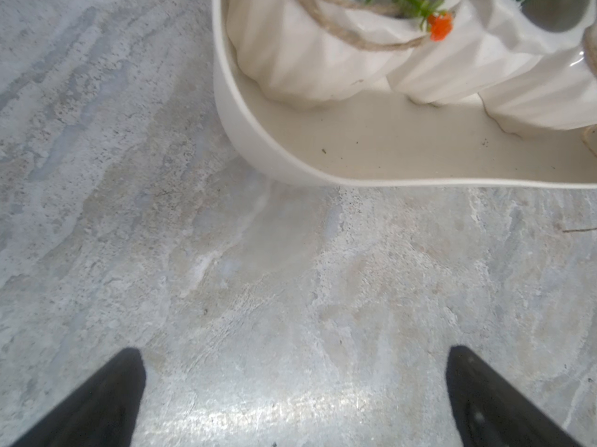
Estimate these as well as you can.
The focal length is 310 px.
Query: To get the tool pointing straight at the white ribbed pot located at [306, 68], which way do I go and by how much?
Result: Right 4mm, up 68mm
Query: Give the along-axis distance from the fingertip plane to the white ribbed pot located at [306, 68].
Result: Around 76mm
